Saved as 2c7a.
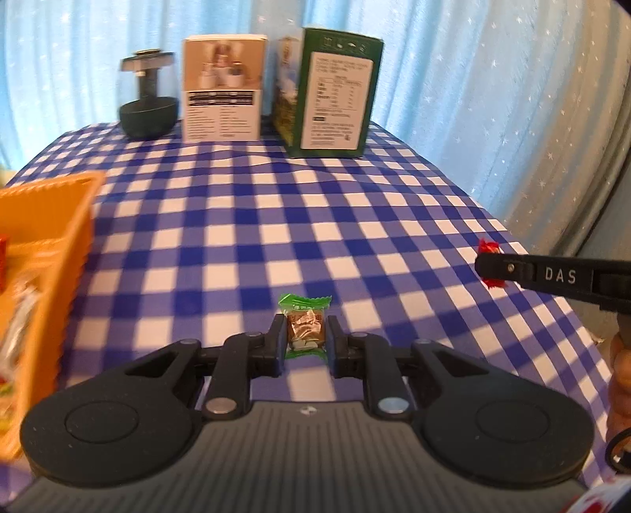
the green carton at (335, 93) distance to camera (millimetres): 385
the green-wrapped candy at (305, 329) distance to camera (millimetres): 139
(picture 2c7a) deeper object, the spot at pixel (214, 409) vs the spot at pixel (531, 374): spot at pixel (531, 374)
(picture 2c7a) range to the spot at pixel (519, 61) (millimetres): 535
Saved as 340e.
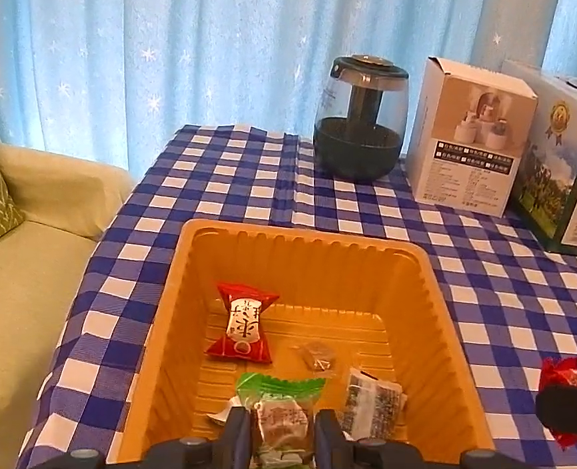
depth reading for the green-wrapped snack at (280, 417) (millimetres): 140
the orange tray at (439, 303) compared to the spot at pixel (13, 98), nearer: orange tray at (439, 303)
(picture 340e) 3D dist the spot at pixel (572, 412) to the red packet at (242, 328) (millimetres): 259
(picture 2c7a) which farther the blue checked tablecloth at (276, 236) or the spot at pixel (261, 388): blue checked tablecloth at (276, 236)
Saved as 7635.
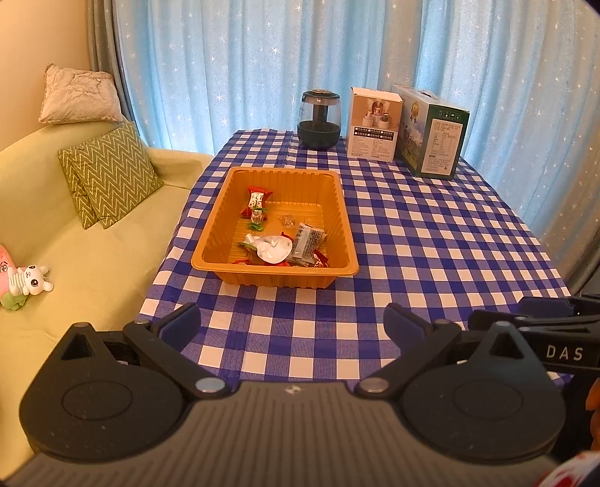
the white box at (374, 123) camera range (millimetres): 682
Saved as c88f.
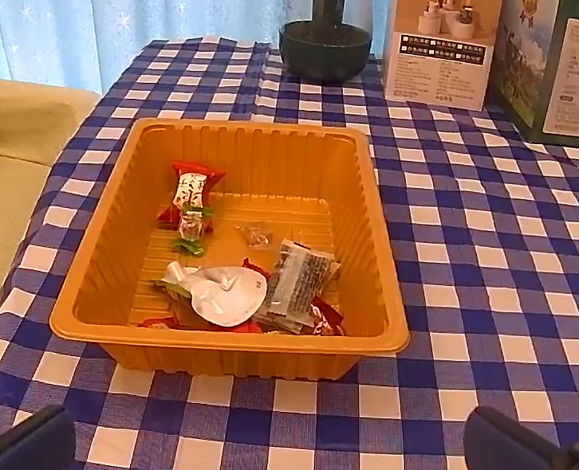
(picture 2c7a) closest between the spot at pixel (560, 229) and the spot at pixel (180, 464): spot at pixel (180, 464)
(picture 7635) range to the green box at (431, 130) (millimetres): 594
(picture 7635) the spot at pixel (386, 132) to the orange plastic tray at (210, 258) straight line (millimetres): 574
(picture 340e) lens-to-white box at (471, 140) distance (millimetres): 619
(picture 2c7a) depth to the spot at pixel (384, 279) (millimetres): 271
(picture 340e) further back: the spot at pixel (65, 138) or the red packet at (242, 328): spot at pixel (65, 138)
